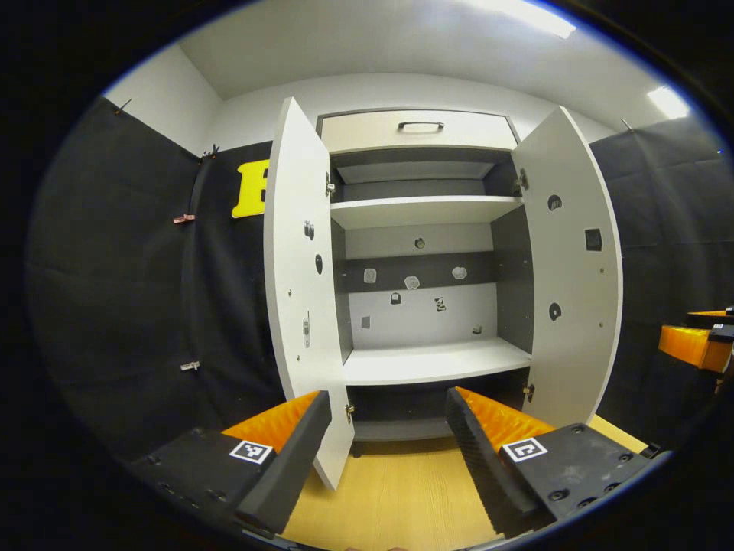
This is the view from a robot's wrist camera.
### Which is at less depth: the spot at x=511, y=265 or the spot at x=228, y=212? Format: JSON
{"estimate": "spot at x=511, y=265"}

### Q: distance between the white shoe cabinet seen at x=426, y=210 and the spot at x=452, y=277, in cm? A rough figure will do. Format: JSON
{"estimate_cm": 30}

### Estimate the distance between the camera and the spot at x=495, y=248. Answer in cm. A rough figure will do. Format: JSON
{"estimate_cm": 73}

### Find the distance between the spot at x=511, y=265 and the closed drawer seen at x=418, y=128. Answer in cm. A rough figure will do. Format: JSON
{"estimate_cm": 50}

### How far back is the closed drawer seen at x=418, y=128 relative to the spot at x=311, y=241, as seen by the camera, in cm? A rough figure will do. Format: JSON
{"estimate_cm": 8}

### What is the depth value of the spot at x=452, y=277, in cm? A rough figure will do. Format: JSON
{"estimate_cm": 78}

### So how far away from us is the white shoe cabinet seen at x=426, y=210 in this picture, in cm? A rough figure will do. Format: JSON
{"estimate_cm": 59}

